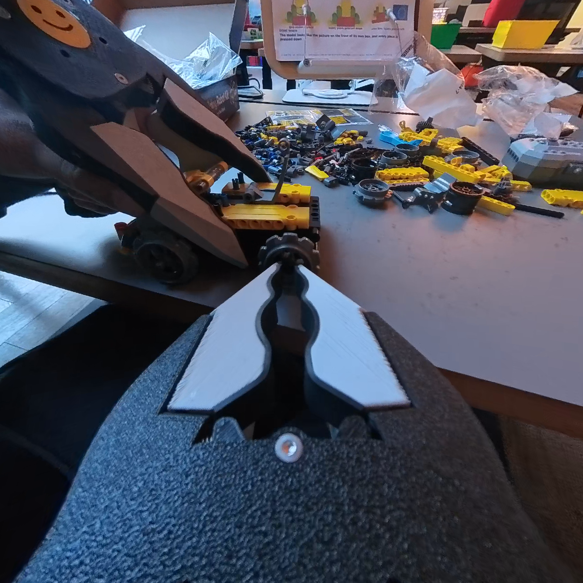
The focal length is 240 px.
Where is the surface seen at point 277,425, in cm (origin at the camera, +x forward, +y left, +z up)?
(15.7, 0.9, -8.6)

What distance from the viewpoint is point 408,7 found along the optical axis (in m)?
0.476

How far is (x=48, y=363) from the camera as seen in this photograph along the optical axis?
22.6 centimetres

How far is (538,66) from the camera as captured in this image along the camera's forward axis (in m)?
1.228

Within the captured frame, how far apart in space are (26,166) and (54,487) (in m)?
0.199

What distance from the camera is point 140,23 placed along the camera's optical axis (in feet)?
1.836

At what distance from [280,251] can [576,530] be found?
99.6 cm

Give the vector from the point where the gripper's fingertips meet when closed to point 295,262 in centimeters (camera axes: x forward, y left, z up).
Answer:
(-0.7, -0.3, 0.3)

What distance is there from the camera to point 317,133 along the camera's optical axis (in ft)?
1.304

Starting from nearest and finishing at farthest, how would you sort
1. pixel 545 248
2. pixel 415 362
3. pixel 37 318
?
1. pixel 415 362
2. pixel 545 248
3. pixel 37 318

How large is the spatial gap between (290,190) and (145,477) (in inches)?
7.45

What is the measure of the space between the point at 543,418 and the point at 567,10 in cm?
411.8

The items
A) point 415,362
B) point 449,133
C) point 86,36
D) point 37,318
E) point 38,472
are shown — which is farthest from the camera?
point 37,318

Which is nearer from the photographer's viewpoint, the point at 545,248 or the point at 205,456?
the point at 205,456

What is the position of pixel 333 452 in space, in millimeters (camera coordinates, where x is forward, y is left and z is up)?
(51, -9, -34)

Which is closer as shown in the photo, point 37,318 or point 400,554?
point 400,554

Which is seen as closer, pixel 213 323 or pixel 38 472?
pixel 213 323

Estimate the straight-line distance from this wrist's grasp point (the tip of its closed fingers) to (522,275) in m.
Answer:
0.173

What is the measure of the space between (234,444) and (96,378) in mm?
238

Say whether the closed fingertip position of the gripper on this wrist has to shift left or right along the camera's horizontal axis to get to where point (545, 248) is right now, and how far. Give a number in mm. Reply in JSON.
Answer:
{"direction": "right", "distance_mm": 209}

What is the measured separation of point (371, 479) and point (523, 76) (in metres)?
0.645

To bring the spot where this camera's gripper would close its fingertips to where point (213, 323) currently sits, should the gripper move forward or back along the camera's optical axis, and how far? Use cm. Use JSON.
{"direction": "back", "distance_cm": 6.2}

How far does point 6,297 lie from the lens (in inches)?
41.87

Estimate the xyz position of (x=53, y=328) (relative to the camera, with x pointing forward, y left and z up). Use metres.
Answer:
(0.947, 0.920, -0.142)

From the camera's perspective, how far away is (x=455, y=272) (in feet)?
0.598

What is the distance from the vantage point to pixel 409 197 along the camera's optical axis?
252 millimetres

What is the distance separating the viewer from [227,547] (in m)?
0.039
